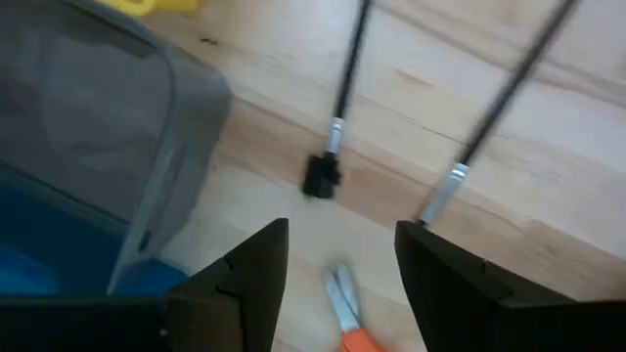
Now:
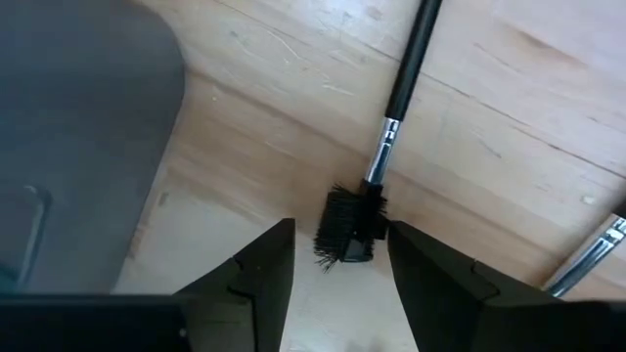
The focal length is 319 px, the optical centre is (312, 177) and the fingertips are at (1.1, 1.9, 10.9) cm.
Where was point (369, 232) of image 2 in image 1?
[330, 181]
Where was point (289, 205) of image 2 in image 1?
[285, 168]
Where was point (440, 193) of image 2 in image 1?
[369, 157]
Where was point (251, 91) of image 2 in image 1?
[264, 106]
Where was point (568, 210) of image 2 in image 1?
[436, 162]
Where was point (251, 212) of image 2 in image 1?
[265, 173]
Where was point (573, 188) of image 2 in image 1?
[437, 150]
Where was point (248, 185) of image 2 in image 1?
[263, 157]
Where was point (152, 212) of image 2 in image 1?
[207, 179]
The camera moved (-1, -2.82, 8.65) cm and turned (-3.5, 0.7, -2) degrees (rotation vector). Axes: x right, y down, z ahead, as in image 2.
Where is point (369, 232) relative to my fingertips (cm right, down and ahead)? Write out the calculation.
Match in image 1: (330, 181)
Lens distortion: small
Without the rotation = (330, 181) rotated by (3.5, -0.7, 2) degrees = (326, 162)
Disparity in y = 162 - 232 = -70 px
Pixels from centre = 162 - 177 = -15 px
Depth = (focal length * move down - pixels from centre * move ahead) / disparity = (319 * (-2.82) - (-15) * 8.65) / (-70) = (-899.58 - (-129.75)) / (-70) = -769.83 / (-70) = 11.0 cm
Right of the camera = (x - centre x) * depth / focal length = (369 - 312) * 11.0 / 319 = 2.0 cm
Down from the camera = (y - centre y) * depth / focal length = (232 - 177) * 11.0 / 319 = 1.9 cm
From the fingertips = (right, down, depth) - fingertips = (2.0, 1.9, 11.0) - (1.1, 1.9, 10.9) = (0.9, 0.0, 0.1) cm
Would closing now pinch that exact spot? yes
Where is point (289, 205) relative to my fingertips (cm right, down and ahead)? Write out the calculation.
Match in image 1: (285, 168)
Lens distortion: small
Without the rotation = (285, 168) rotated by (3.5, -0.7, 2) degrees = (282, 147)
Disparity in y = 147 - 205 = -58 px
Pixels from centre = 147 - 177 = -30 px
Depth = (focal length * move down - pixels from centre * move ahead) / disparity = (319 * (-2.82) - (-30) * 8.65) / (-58) = (-899.58 - (-259.5)) / (-58) = -640.08 / (-58) = 11.0 cm
Right of the camera = (x - centre x) * depth / focal length = (289 - 312) * 11.0 / 319 = -0.8 cm
Down from the camera = (y - centre y) * depth / focal length = (205 - 177) * 11.0 / 319 = 1.0 cm
From the fingertips = (right, down, depth) - fingertips = (-0.8, 1.0, 11.0) - (1.1, 1.9, 10.9) = (-1.9, -0.9, 0.1) cm
Would closing now pinch that exact spot? yes
